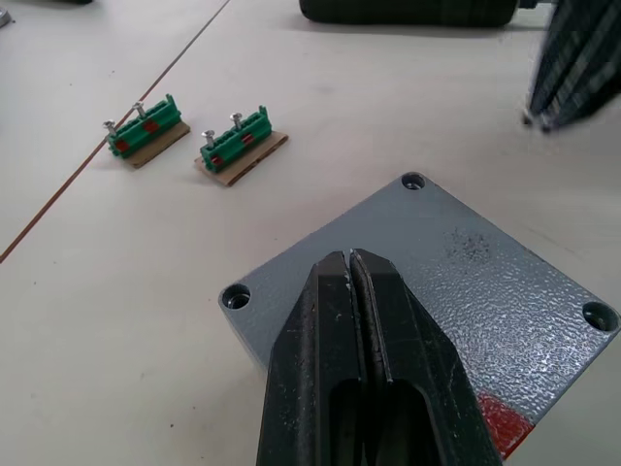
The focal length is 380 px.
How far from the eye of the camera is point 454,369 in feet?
0.203

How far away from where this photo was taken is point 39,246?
0.196 meters

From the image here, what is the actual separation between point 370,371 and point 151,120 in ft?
0.715

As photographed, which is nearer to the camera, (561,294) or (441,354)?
(441,354)

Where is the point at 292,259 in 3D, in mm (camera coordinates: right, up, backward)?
(-6, -9, -118)

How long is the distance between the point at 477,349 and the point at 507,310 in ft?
0.050

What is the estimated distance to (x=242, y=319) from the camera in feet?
0.348

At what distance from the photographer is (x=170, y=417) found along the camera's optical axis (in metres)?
0.139

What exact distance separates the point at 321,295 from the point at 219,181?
15.6cm

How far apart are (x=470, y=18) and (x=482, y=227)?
244 mm

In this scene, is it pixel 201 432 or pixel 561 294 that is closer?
pixel 561 294

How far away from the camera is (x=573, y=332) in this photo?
95 millimetres

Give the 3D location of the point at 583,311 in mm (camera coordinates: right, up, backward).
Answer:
(72, -21, -100)

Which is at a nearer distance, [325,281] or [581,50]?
[325,281]

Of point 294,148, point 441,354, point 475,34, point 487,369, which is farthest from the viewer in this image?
point 475,34

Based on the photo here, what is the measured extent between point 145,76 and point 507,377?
31.1 cm

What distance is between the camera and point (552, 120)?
9.8 cm

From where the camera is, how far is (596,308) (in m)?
0.099

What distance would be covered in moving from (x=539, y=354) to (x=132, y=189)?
0.209 metres

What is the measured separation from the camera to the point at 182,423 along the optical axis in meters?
0.137

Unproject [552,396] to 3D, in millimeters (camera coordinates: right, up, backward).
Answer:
(55, -38, -86)

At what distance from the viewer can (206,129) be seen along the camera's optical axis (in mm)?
248

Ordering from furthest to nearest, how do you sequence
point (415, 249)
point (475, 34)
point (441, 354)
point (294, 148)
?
point (475, 34), point (294, 148), point (415, 249), point (441, 354)
